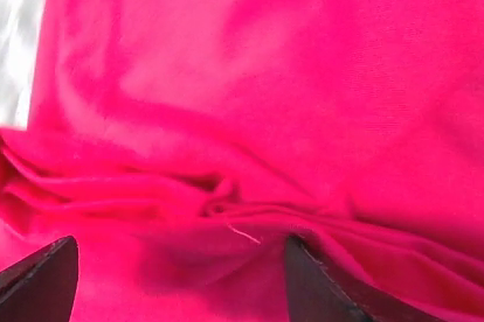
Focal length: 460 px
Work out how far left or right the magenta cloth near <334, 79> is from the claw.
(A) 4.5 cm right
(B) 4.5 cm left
A
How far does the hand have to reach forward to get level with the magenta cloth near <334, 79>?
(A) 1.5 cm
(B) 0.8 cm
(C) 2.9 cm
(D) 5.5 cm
C
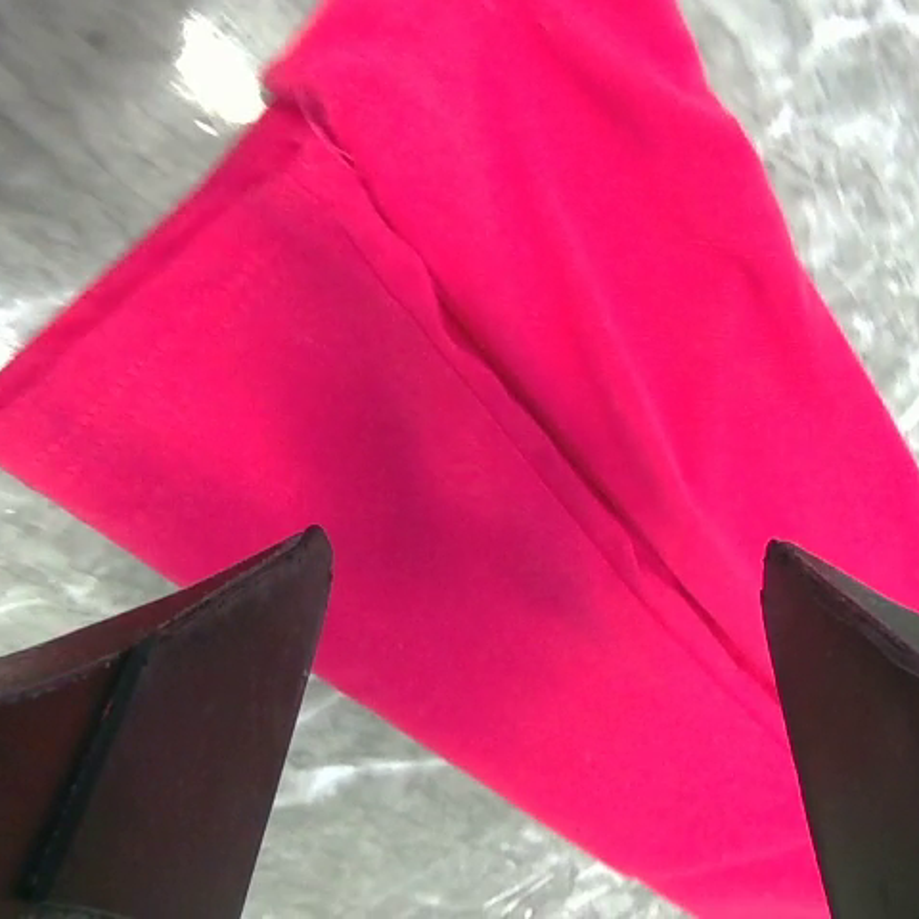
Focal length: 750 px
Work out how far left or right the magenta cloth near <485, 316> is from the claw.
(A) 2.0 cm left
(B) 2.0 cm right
A
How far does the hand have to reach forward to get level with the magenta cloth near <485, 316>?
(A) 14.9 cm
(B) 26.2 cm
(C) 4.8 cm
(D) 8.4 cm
D
